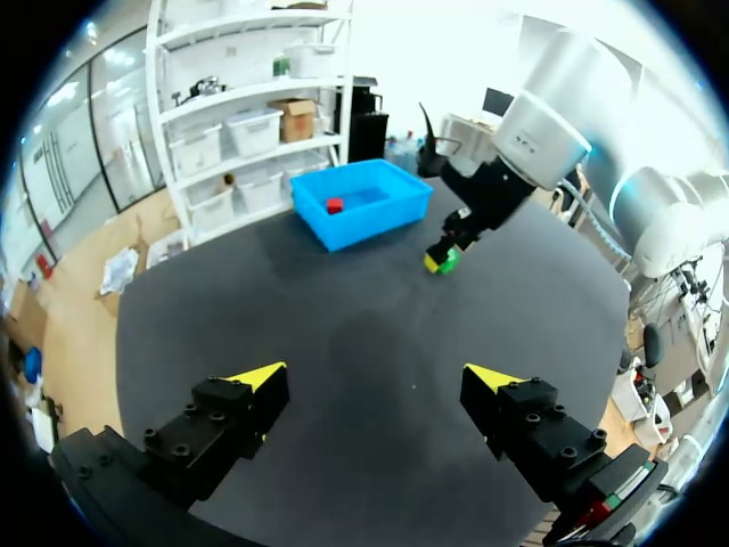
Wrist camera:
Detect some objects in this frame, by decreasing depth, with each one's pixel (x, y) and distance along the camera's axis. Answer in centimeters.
- black computer monitor: [496, 101]; 210.1 cm
- clear plastic storage box: [293, 165]; 148.6 cm
- clear plastic storage box: [259, 185]; 128.0 cm
- brown cardboard box: [297, 124]; 114.9 cm
- clear plastic storage box: [210, 205]; 114.5 cm
- white storage shelf: [236, 162]; 105.4 cm
- clear plastic storage box: [254, 132]; 99.0 cm
- clear plastic storage box: [198, 149]; 86.3 cm
- blue plastic bin: [378, 196]; 52.5 cm
- red block: [334, 205]; 42.9 cm

